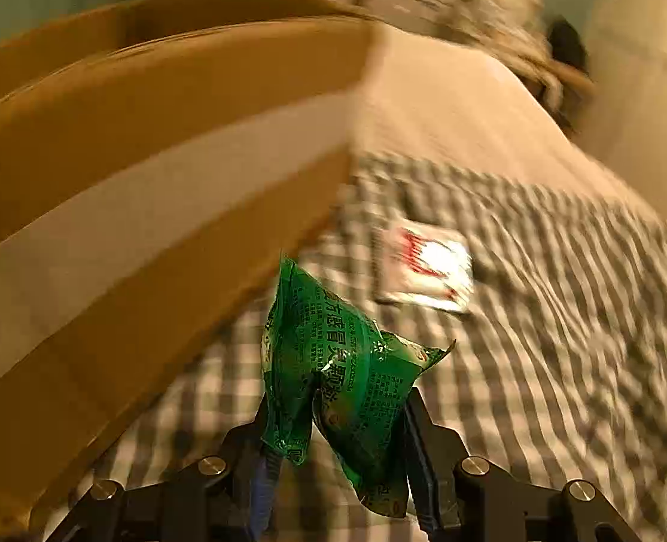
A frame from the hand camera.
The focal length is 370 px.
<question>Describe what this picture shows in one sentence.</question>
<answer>A black two-fingered gripper holds a crumpled green packet above a checked cloth, with a cardboard box on the left and a small white and red packet lying behind.</answer>
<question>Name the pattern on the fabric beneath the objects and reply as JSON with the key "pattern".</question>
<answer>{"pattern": "checked"}</answer>
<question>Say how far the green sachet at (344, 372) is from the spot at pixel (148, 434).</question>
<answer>approx. 116 millimetres</answer>
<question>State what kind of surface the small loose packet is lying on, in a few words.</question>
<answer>A fabric-covered surface, possibly a bed</answer>
